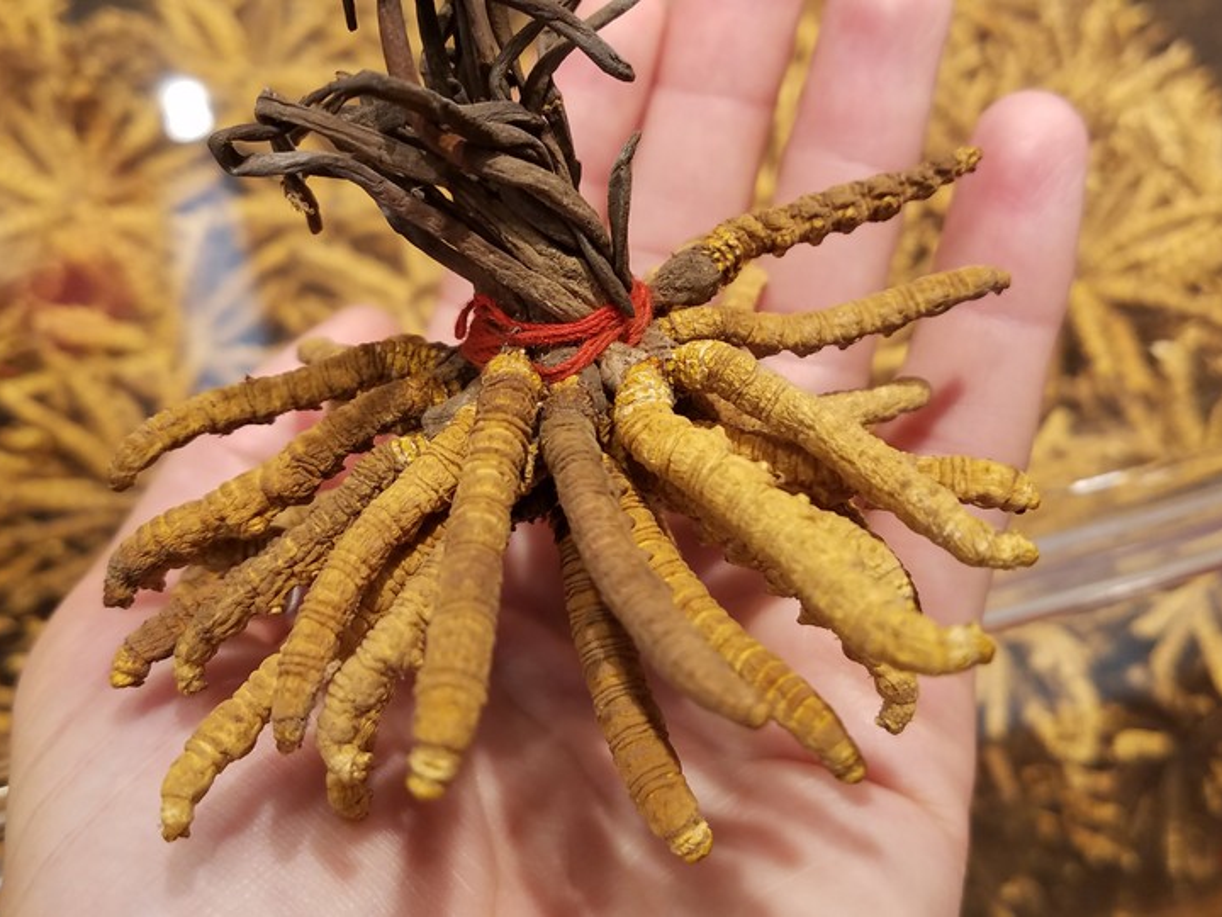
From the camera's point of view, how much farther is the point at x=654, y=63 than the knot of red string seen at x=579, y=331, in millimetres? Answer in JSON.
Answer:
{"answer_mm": 63}
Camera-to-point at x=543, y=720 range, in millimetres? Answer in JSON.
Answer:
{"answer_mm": 168}
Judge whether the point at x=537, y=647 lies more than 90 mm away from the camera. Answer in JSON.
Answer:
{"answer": true}
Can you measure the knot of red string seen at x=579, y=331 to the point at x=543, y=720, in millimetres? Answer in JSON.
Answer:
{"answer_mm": 50}
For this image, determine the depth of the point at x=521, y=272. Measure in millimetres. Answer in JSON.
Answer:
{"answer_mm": 139}
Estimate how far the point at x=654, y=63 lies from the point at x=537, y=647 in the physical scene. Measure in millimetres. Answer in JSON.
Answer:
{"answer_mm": 87}
